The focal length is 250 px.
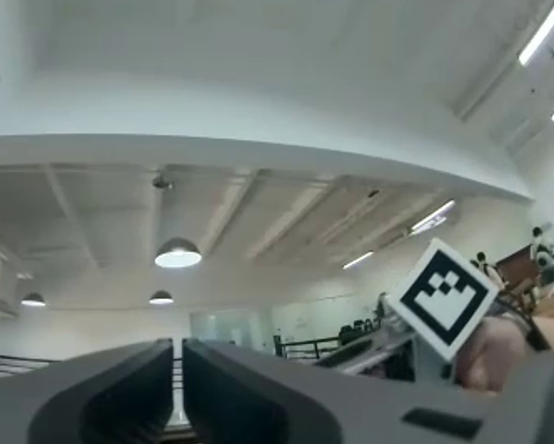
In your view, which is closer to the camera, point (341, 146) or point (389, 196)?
point (341, 146)

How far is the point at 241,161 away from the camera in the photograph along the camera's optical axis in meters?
1.283

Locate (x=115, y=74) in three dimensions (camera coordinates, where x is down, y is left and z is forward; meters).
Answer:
(-0.861, 0.844, 1.086)

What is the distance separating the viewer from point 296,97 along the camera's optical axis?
1.642 meters

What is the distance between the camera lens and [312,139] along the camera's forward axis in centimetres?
143.2

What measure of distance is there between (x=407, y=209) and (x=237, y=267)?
4204 millimetres

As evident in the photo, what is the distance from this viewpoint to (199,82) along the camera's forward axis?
4.331ft

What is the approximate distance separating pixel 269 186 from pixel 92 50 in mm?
3367

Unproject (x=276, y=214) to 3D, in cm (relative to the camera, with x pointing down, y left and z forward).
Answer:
(-14.7, 1.1, 510.2)

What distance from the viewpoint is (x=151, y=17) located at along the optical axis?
5.006 ft

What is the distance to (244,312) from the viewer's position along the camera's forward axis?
561.5 centimetres

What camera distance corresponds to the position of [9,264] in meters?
2.018

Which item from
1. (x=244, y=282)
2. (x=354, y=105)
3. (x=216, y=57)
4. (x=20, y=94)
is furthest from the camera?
(x=244, y=282)

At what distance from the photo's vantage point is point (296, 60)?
1.979m

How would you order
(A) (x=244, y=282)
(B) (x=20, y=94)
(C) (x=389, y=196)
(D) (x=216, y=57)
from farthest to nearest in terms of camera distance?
1. (A) (x=244, y=282)
2. (C) (x=389, y=196)
3. (D) (x=216, y=57)
4. (B) (x=20, y=94)

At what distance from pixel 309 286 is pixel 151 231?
13.980 feet

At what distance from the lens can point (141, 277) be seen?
482.4cm

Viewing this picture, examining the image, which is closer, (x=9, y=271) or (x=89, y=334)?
(x=9, y=271)

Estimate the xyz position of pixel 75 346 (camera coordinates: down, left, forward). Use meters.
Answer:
(2.568, 3.697, 3.549)

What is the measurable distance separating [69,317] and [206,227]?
341.0cm

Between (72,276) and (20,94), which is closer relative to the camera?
(20,94)

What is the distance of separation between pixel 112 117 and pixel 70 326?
495.0cm

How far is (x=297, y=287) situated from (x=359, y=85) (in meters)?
5.134
